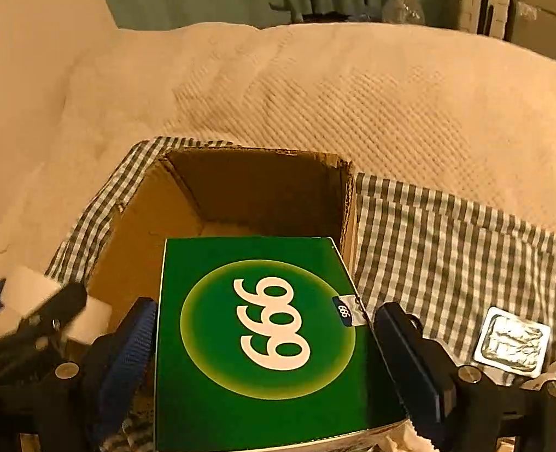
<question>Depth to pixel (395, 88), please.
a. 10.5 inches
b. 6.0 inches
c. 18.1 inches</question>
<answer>c. 18.1 inches</answer>
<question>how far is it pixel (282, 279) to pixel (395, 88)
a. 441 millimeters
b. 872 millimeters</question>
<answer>a. 441 millimeters</answer>
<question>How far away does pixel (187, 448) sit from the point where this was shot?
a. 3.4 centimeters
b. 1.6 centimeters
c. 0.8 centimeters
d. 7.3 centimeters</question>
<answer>d. 7.3 centimeters</answer>
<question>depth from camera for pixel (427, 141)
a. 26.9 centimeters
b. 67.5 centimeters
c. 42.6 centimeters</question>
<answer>c. 42.6 centimeters</answer>
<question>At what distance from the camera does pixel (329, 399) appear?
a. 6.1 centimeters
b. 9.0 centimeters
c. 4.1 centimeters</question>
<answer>b. 9.0 centimeters</answer>
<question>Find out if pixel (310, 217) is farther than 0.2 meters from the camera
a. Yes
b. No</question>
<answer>a. Yes</answer>
